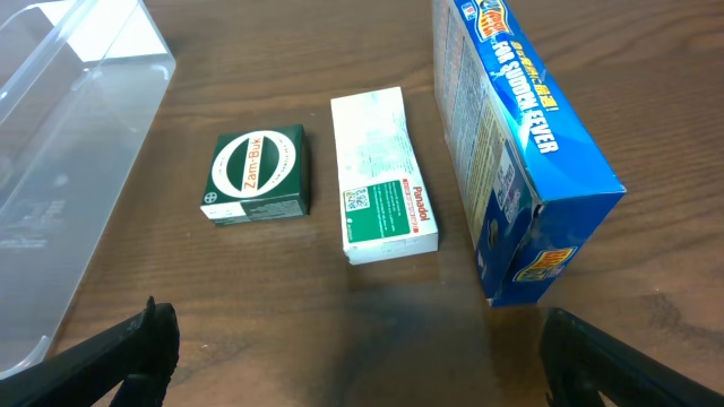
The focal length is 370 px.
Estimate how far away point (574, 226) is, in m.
0.12
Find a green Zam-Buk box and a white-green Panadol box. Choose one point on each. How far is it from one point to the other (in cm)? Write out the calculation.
Green Zam-Buk box: at (257, 184), depth ~ 22.7 cm
White-green Panadol box: at (388, 218), depth ~ 20.1 cm
Difference across the image ~ 8.1 cm
Depth difference = 22.7 - 20.1 = 2.6 cm
Straight-line distance = sqrt(difference across the image**2 + depth difference**2) = sqrt(8.1**2 + 2.6**2) = 8.5 cm
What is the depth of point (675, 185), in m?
0.22
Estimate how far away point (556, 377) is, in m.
0.09
